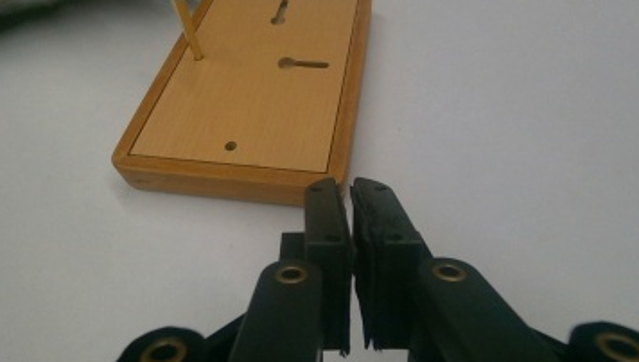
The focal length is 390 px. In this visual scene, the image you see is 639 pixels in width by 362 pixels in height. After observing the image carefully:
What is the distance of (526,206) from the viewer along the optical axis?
0.193m

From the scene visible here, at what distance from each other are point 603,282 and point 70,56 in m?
0.351

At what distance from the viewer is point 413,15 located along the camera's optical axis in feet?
0.938

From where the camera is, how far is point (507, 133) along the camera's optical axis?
0.220 meters

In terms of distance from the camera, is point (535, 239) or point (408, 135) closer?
point (535, 239)

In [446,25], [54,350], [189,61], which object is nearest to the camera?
[54,350]

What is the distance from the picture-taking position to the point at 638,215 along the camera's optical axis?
18.8 centimetres

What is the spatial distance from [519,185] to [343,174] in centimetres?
9.2

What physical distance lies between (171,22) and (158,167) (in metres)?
0.161

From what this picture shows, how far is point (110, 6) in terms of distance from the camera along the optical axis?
0.314 metres

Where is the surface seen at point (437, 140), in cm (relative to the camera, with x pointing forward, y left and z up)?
(22.0, -6.6, 2.3)

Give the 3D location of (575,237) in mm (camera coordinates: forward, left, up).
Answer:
(183, -119, -26)

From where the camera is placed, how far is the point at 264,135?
20.1 cm

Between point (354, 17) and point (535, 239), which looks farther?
point (354, 17)

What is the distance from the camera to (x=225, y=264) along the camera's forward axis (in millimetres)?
183

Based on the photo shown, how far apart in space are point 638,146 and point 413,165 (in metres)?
0.121

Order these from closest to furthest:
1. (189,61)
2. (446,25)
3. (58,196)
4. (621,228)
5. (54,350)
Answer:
(54,350) < (621,228) < (58,196) < (189,61) < (446,25)

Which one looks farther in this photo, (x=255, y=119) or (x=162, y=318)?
(x=255, y=119)

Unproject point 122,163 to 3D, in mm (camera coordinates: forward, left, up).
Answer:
(194, 99, 9)

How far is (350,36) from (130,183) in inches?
6.13

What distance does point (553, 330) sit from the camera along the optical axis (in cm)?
16.1

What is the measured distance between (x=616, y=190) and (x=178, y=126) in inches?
8.90

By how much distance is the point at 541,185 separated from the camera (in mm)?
200
